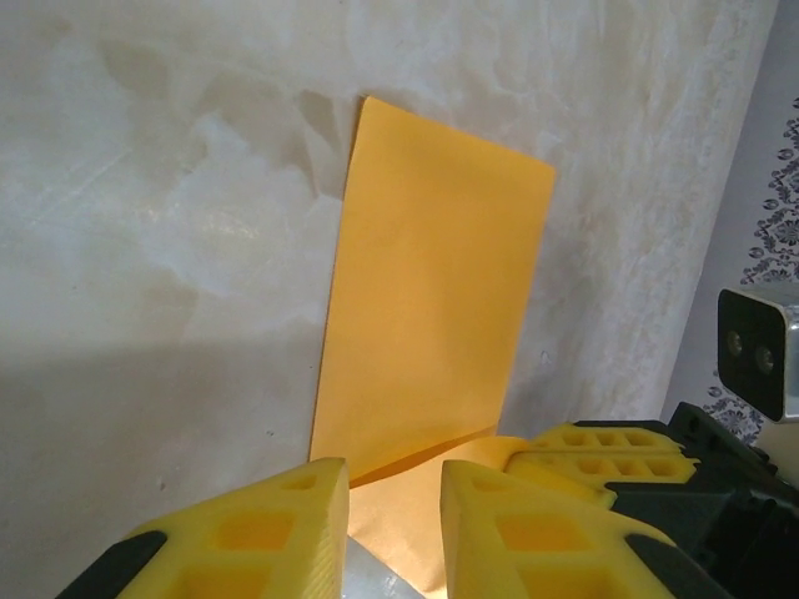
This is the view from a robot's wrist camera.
(1) What's the forward offset of the paper at pixel x=445, y=212 from the fingertips along the tool axis?
A. 14.3 cm
B. 7.3 cm
Solution: B. 7.3 cm
(2) Tell me which way, left or right, the TCP should go for the paper at pixel x=445, y=212.
A. right
B. left
Solution: A. right
(3) In the image seen by the wrist camera, must the arm shift upward or downward to aim at the paper at pixel x=445, y=212?
A. up
B. down
Solution: A. up
